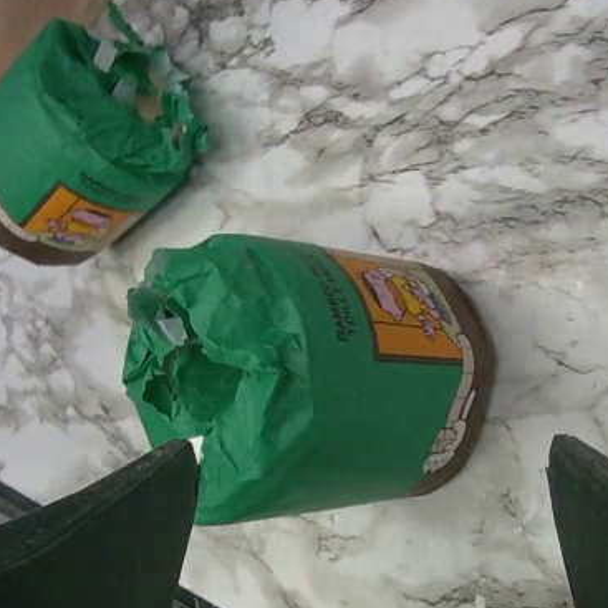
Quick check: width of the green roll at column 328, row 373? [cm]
A grasp on the green roll at column 328, row 373 requires a jaw opening of about 10.0 cm.
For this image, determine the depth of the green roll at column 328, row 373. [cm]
The depth of the green roll at column 328, row 373 is 21.2 cm.
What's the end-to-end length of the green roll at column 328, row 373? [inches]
In the real world, the longest dimension of the green roll at column 328, row 373 is about 6.1 in.
